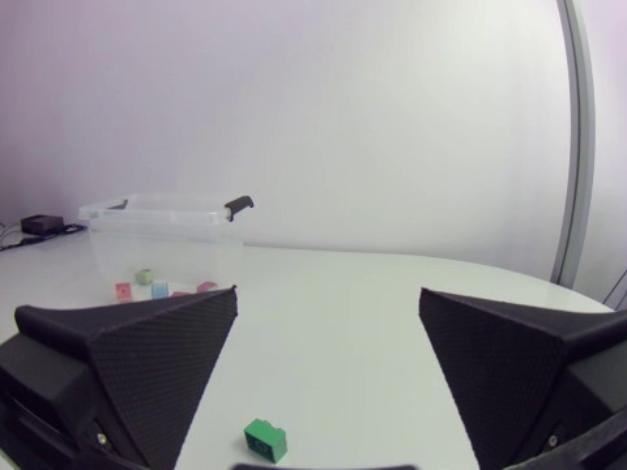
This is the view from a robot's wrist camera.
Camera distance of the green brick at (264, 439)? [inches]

8.1 in.

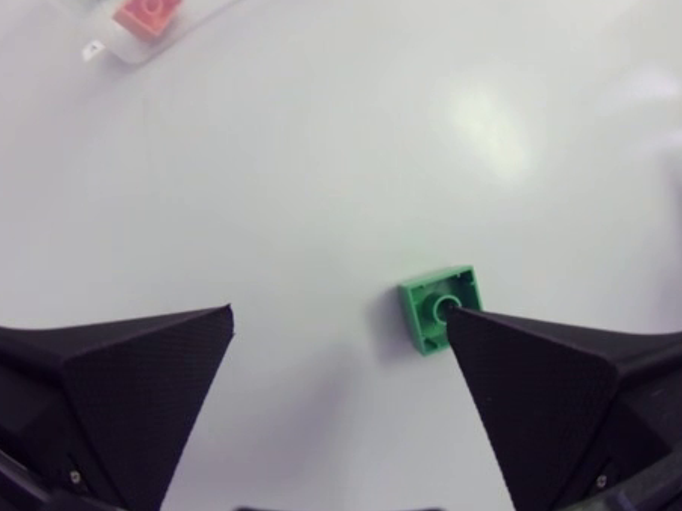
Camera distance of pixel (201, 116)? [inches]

6.2 in.

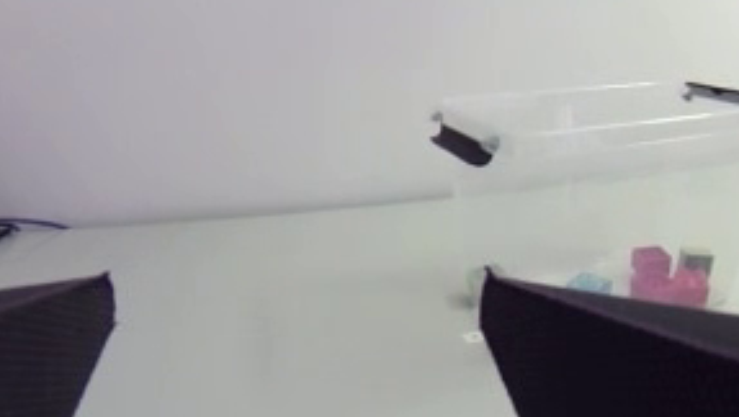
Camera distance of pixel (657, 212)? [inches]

15.8 in.

